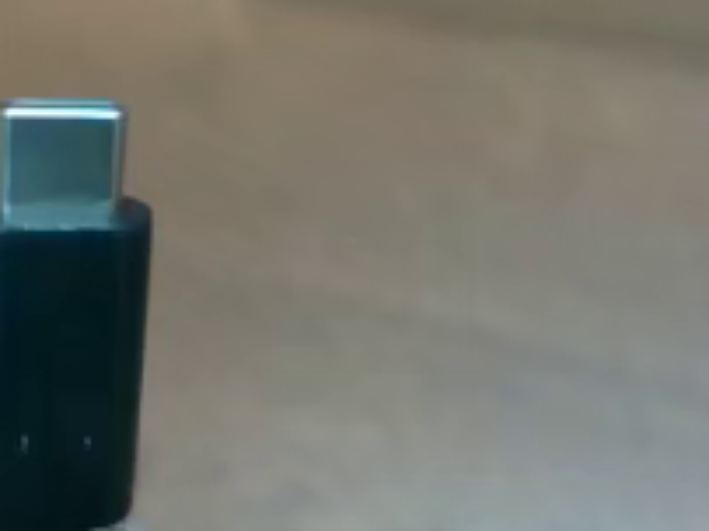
The camera sees the spot at x=232, y=218 at a depth of 527mm.
The z-distance from the camera to the spot at x=270, y=239 is 523mm.
The distance from the camera to the spot at x=270, y=120 comes out to 557mm.
Measured from the camera, the spot at x=333, y=85 is 571mm away.
The spot at x=452, y=71 sits 573mm from the camera.
The spot at x=253, y=309 is at a depth of 504mm.
The distance from the camera to the spot at x=200, y=455 is 467mm.
The distance of the spot at x=333, y=85 from the spot at x=270, y=239 is about 95mm.
